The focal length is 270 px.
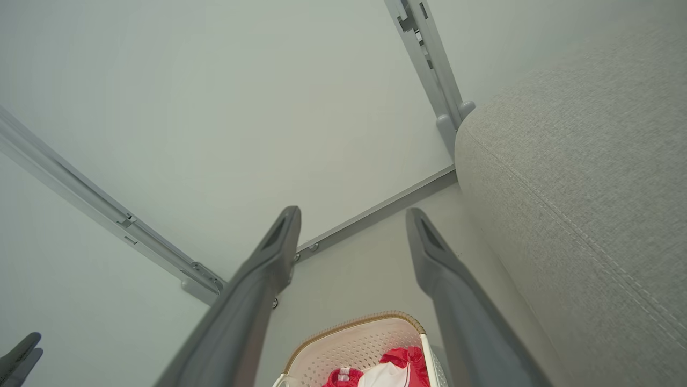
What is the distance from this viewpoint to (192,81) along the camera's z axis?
642mm

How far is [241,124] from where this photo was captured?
707 mm

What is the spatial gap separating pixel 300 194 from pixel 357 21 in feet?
1.605

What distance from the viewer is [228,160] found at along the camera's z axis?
75.9 centimetres

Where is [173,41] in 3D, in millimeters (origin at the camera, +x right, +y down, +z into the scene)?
(-394, -355, 592)

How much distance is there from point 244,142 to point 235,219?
0.276 metres

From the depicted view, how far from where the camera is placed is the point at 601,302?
0.646ft

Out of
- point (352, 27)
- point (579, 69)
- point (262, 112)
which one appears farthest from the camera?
point (262, 112)

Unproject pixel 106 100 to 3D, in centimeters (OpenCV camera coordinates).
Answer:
(-60.5, -24.2, 64.8)

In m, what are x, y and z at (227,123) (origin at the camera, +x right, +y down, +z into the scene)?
(-0.311, -0.191, 0.703)

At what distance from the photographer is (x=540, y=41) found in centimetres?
62.0

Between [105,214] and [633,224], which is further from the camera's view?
[105,214]

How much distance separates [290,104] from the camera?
0.684m

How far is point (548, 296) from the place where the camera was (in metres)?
0.265

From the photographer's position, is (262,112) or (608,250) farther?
(262,112)

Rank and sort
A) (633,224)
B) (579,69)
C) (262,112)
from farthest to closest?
(262,112)
(579,69)
(633,224)

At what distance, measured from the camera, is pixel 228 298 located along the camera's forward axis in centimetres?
7.0

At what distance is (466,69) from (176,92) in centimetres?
73.4

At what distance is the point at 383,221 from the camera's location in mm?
903

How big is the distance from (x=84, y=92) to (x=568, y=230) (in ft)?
3.244

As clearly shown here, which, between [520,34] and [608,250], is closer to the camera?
[608,250]

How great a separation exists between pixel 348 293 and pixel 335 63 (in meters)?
0.620

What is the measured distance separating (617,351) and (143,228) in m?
1.083
